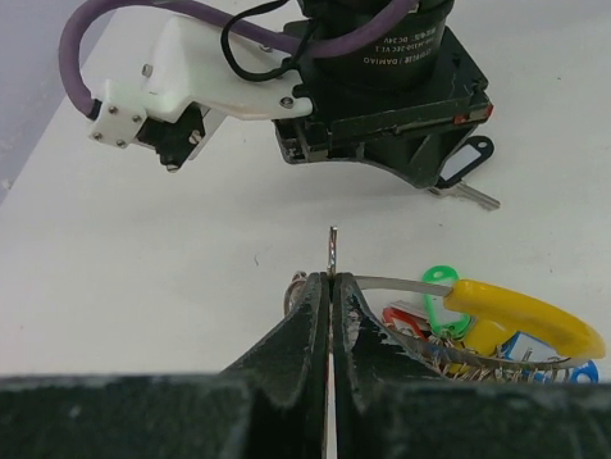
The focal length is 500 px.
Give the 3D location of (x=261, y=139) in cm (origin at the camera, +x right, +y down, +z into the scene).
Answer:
(-3.7, -7.8, 43.2)

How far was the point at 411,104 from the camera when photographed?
211mm

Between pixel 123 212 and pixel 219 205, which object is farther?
pixel 123 212

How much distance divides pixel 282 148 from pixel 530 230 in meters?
0.154

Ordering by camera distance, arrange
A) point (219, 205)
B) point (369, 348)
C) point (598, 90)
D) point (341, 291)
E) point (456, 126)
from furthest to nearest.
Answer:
1. point (219, 205)
2. point (598, 90)
3. point (456, 126)
4. point (341, 291)
5. point (369, 348)

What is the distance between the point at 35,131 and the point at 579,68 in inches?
23.99

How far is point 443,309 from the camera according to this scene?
0.276m

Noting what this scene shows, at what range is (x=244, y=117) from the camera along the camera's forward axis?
205 millimetres

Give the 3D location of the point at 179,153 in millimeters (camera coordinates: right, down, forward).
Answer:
(-53, -33, 217)

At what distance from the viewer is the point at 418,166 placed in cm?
28.5

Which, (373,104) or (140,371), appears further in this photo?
(140,371)

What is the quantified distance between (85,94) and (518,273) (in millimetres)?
229

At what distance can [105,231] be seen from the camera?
0.475 metres

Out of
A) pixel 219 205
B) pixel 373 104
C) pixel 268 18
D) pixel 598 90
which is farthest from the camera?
pixel 268 18

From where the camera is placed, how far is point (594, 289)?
0.248 metres

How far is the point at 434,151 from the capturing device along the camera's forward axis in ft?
0.909

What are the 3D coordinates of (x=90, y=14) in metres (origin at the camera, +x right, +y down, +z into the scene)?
(-0.083, -0.083, 0.195)

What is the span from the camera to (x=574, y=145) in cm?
29.1

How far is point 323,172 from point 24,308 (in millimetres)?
310

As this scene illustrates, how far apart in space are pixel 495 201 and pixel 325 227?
11.6cm

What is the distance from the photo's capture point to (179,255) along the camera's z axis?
411 mm

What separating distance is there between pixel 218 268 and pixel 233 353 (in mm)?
71

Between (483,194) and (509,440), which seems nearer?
(509,440)
